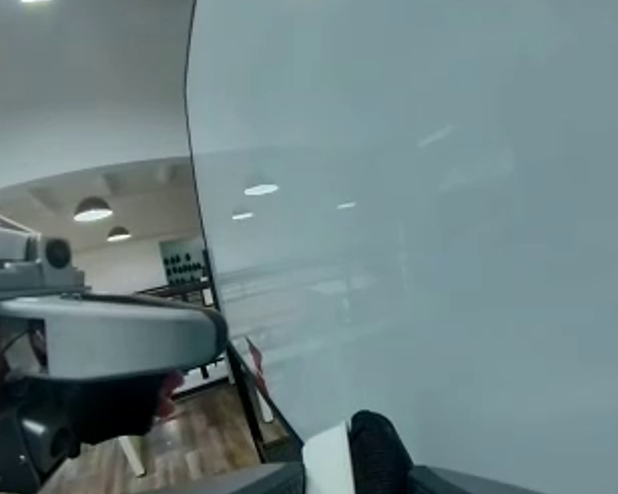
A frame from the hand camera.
- camera depth of the point at [616, 334] (centimetres): 6
- dist the point at [261, 274] to the point at [187, 243] (centimetres): 690
- closer to camera (the point at [322, 304] vs the point at [336, 169]): point at [336, 169]
- more distant of the point at [261, 274] / the point at [614, 201]: point at [261, 274]
- estimated depth of the point at [187, 243] (centimetres): 680
